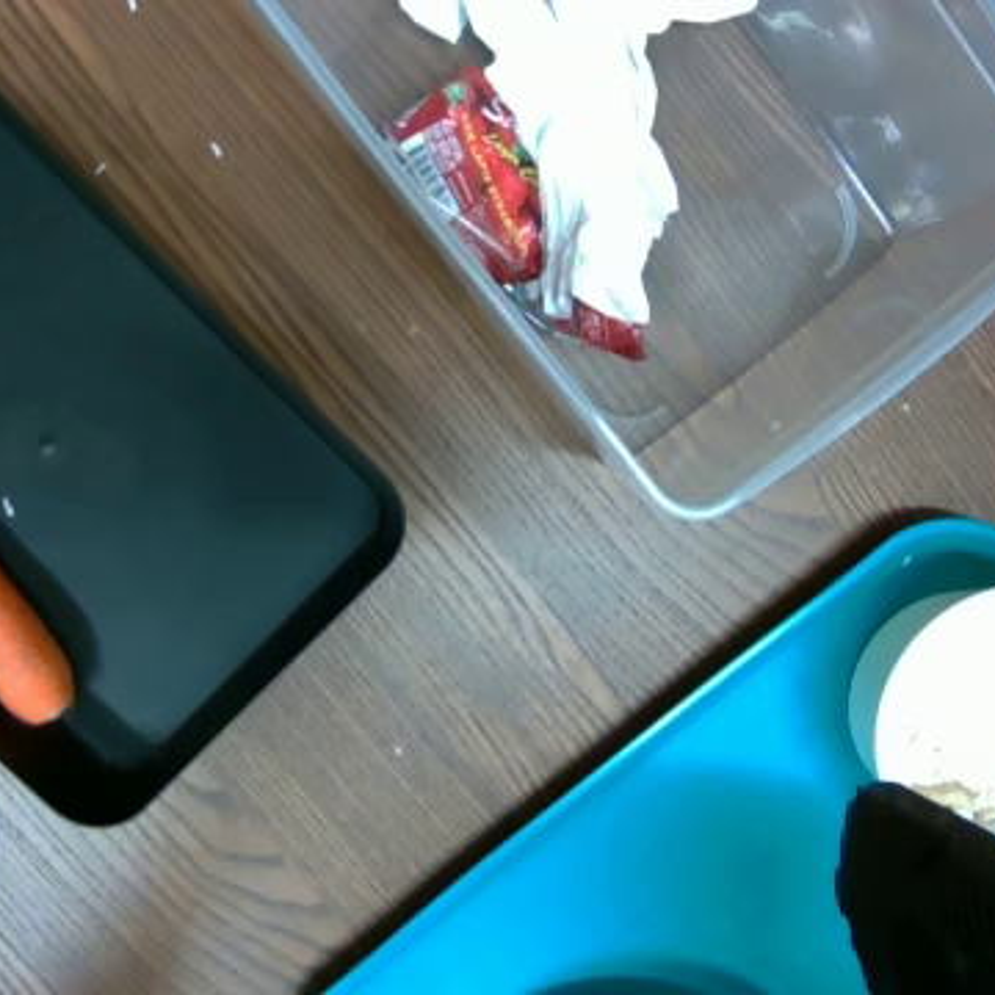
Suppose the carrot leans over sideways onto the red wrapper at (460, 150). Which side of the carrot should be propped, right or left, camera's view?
Right
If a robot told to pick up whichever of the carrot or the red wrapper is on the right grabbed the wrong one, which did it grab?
The carrot
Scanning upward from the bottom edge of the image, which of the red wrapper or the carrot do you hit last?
The red wrapper
